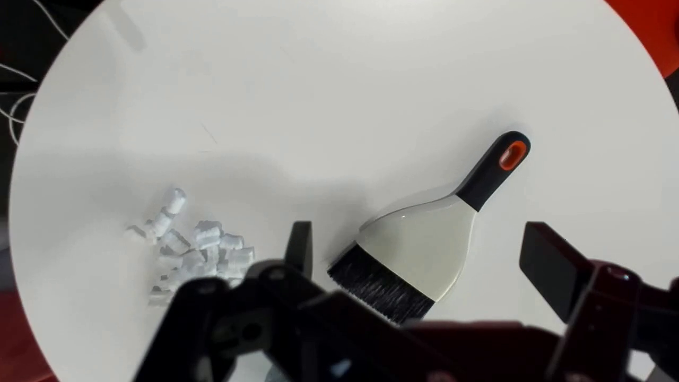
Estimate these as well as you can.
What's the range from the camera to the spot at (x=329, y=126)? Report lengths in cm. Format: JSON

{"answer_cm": 46.6}

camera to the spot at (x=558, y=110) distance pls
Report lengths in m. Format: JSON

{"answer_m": 0.455}

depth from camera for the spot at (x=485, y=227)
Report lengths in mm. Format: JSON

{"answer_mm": 503}

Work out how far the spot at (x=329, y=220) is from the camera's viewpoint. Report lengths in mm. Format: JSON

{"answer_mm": 502}

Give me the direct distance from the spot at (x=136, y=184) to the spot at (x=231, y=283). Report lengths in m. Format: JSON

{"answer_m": 0.174}

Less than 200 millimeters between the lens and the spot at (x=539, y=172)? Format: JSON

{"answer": false}

